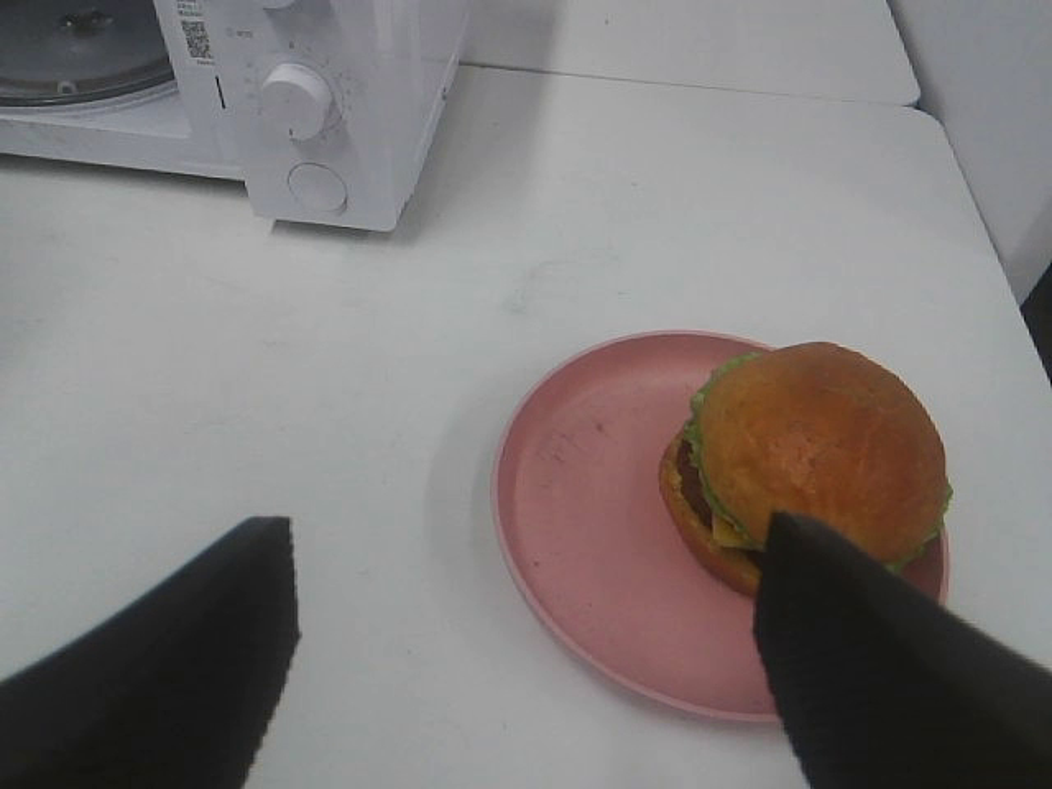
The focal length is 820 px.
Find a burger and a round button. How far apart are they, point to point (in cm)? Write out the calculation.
Burger: pixel (806, 428), depth ≈ 32.9 cm
Round button: pixel (319, 189), depth ≈ 50.5 cm
Difference across the image ≈ 27.3 cm
Depth difference = 50.5 - 32.9 = 17.6 cm
Total distance = sqrt(difference across the image^2 + depth difference^2) = sqrt(27.3^2 + 17.6^2) = 32.5 cm
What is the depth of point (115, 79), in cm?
55.4
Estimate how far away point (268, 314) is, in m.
0.493
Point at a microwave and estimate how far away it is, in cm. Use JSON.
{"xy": [304, 99], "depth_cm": 44.1}
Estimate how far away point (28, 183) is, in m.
0.567
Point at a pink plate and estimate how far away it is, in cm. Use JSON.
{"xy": [600, 566], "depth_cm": 38.5}
